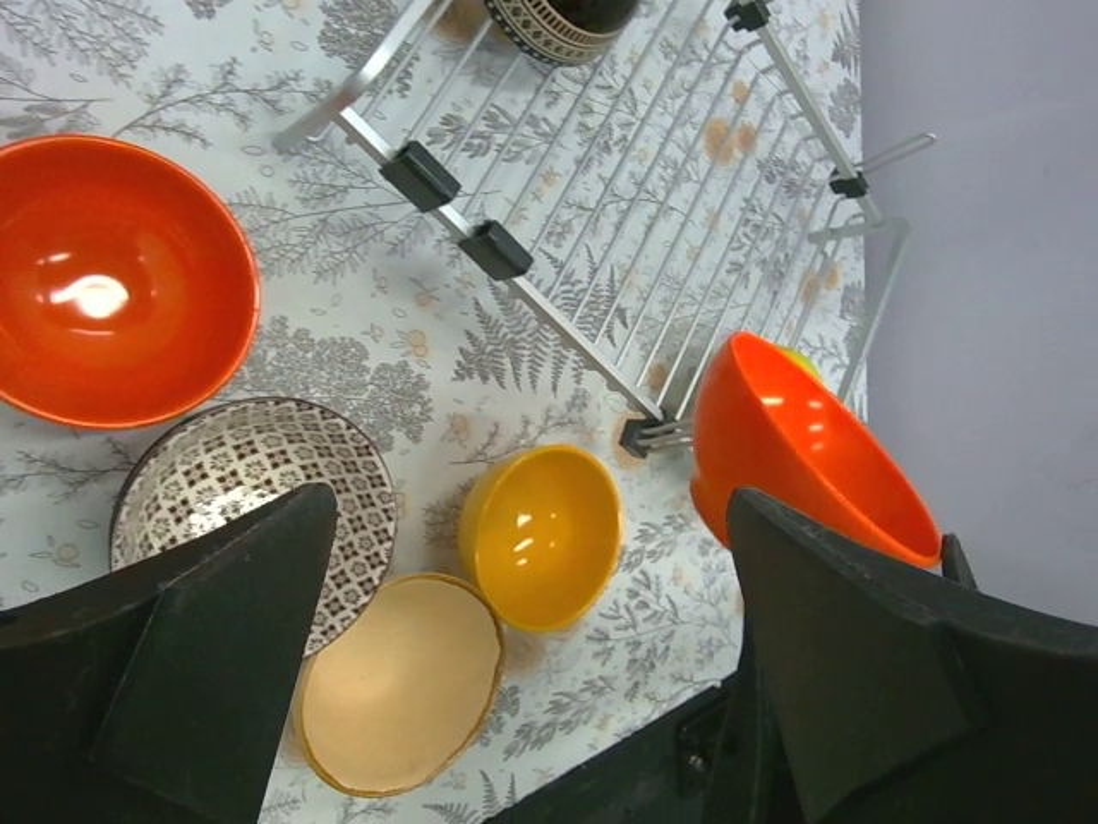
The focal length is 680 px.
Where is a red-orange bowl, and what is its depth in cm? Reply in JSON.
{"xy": [127, 266], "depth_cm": 28.3}
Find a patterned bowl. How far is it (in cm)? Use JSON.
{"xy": [242, 454], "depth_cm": 31.3}
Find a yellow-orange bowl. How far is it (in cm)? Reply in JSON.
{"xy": [539, 527], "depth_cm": 43.4}
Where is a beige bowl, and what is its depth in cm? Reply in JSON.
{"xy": [395, 699], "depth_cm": 38.2}
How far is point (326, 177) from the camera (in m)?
0.362
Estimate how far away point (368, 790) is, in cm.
32.6
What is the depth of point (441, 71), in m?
0.400
